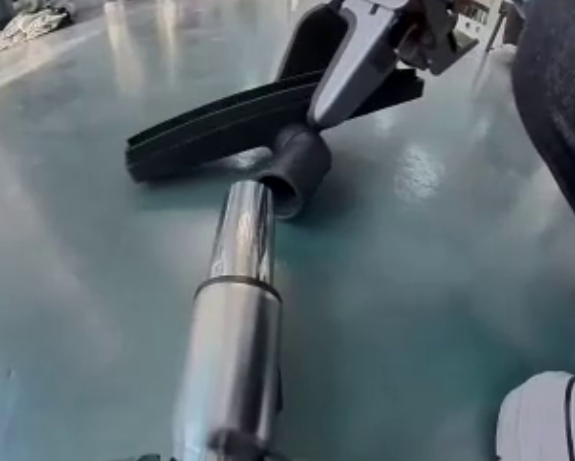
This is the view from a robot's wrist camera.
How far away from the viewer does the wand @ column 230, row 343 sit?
about 4.0 inches

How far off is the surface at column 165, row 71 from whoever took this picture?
about 17.6 inches

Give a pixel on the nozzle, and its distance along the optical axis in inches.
column 211, row 136, 8.9 inches

